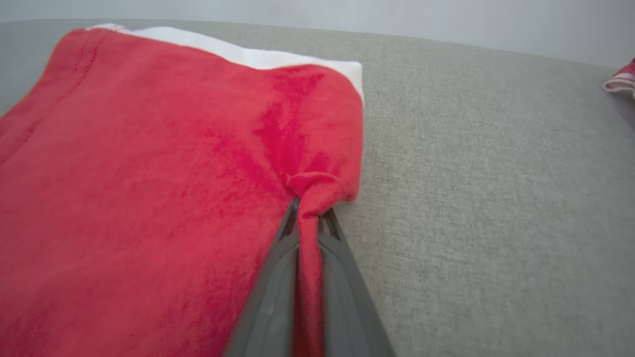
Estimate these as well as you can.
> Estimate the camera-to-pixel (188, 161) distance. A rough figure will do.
~5 inches
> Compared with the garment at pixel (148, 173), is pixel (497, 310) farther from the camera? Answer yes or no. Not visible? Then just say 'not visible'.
no
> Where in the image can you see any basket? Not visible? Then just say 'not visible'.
not visible
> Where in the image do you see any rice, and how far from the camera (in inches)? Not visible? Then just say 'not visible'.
not visible
